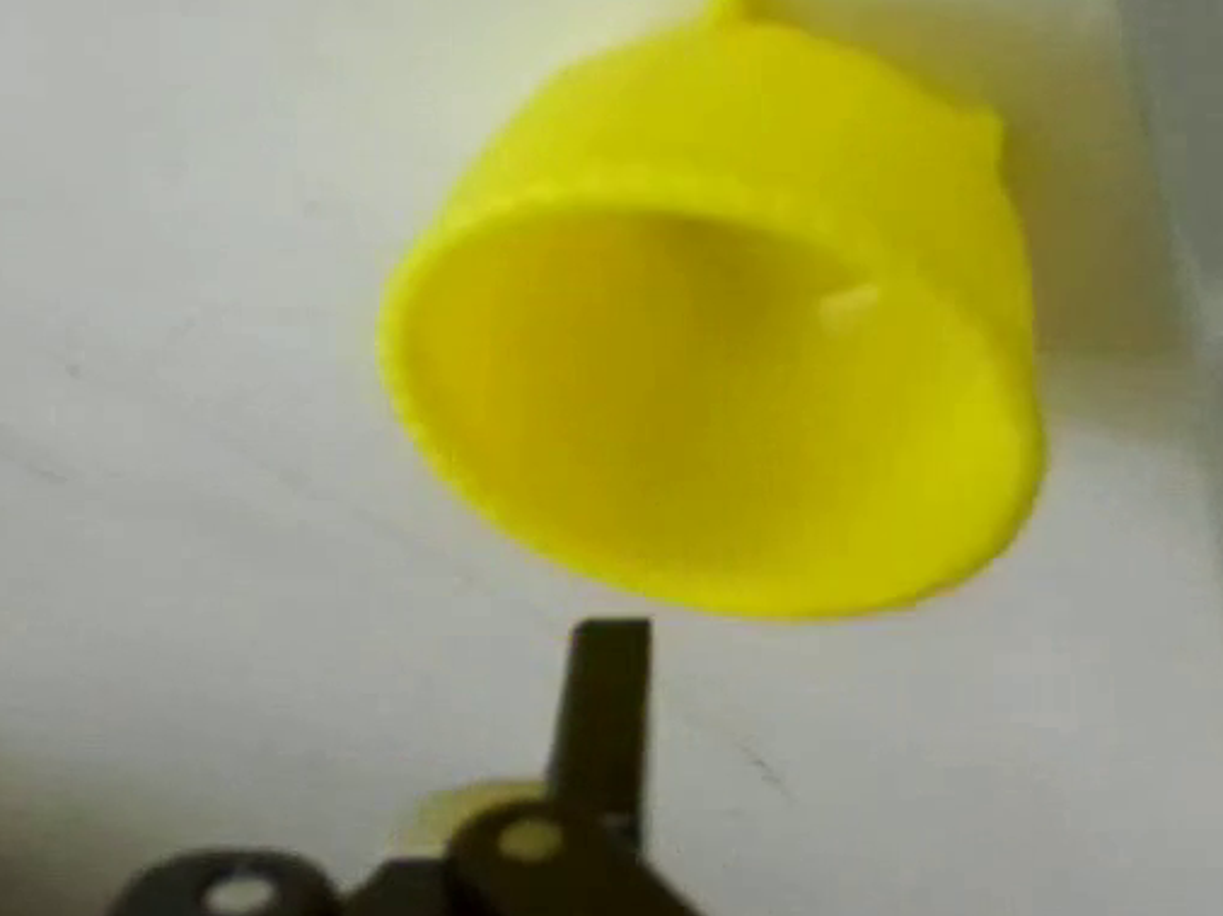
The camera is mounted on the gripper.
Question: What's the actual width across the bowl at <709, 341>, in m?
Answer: The bowl at <709, 341>: about 0.055 meters.

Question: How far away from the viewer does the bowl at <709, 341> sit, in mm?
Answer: I'd say 179 millimeters.

